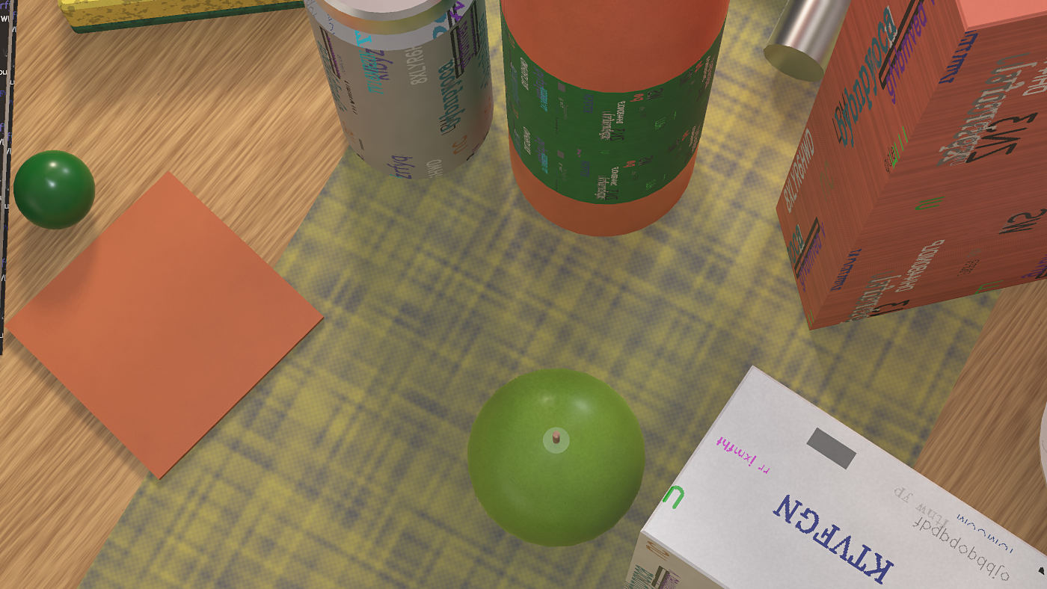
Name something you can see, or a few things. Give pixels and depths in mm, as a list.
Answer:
- tile (164, 324): 717 mm

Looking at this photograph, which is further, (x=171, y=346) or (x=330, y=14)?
(x=171, y=346)

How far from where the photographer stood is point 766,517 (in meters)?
0.496

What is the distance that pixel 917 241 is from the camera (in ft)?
2.035

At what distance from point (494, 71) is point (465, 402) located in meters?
0.141

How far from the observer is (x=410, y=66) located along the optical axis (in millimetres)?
621

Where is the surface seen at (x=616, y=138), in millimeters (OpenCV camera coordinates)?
(32, -54, 622)

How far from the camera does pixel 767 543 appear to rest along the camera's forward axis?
0.494 m

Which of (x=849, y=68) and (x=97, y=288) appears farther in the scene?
(x=97, y=288)

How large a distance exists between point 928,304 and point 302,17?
0.283m

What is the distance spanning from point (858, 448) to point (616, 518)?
172 mm

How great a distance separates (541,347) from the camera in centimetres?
71.4

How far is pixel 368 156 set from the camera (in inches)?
28.33

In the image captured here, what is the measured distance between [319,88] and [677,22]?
242 millimetres

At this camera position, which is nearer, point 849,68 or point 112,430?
point 849,68

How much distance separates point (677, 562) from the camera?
19.75 inches

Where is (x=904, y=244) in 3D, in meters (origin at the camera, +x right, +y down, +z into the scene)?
(0.131, -0.017, 0.621)

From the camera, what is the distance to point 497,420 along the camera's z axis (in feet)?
2.137
